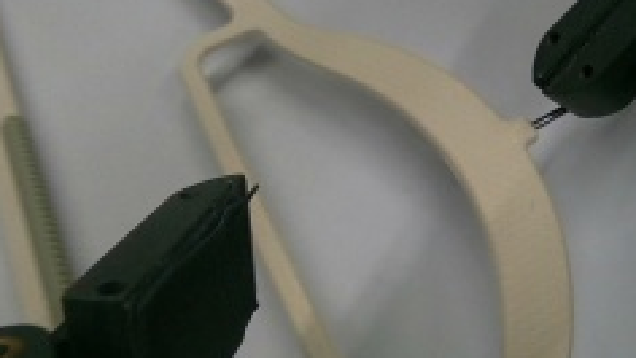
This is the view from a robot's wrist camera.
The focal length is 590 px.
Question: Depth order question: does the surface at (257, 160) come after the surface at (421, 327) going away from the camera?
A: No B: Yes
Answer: B: Yes

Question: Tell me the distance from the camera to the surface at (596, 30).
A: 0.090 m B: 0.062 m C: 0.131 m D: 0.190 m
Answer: C: 0.131 m

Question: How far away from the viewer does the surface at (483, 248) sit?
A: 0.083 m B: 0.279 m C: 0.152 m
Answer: C: 0.152 m

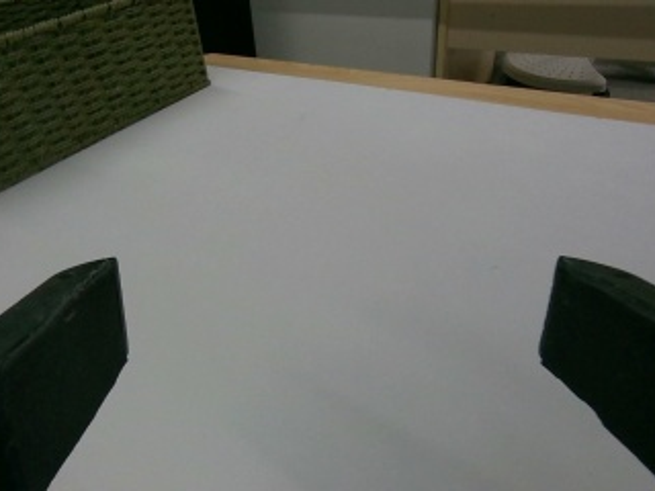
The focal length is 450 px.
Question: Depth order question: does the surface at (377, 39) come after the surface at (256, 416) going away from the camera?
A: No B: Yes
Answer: B: Yes

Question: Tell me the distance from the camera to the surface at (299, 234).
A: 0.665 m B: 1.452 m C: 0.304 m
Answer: C: 0.304 m

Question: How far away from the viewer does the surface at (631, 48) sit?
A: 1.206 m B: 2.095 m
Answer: A: 1.206 m

